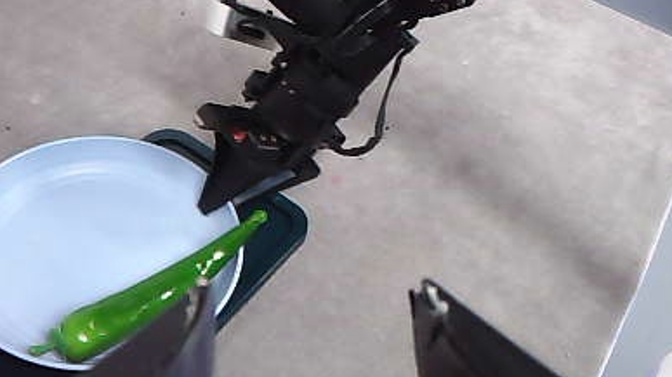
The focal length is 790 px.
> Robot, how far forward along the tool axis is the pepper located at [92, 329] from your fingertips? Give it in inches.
About 13.0 in.
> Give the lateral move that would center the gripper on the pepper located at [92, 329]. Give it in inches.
For the pepper located at [92, 329]: 5.8 in to the left.
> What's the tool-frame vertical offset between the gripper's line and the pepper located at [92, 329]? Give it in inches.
Approximately 8.7 in down.
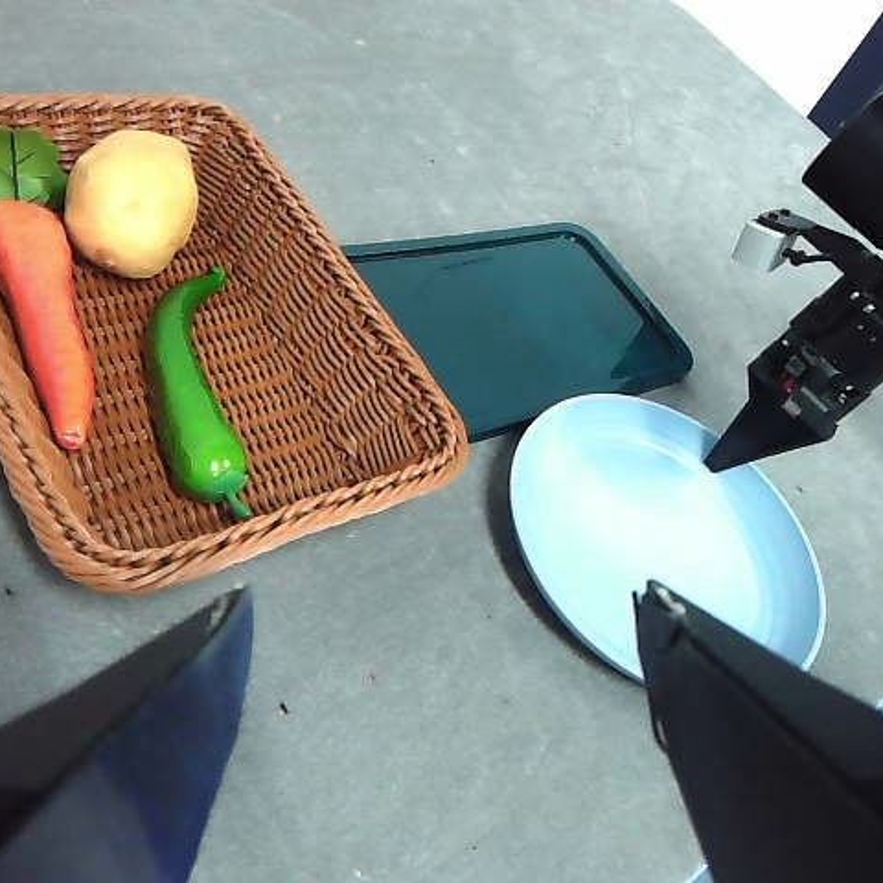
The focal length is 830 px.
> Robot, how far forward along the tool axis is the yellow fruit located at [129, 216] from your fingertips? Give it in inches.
About 12.7 in.
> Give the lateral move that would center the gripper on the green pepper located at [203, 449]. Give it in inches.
For the green pepper located at [203, 449]: 4.3 in to the left.
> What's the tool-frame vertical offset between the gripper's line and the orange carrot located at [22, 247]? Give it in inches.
Approximately 0.7 in up.
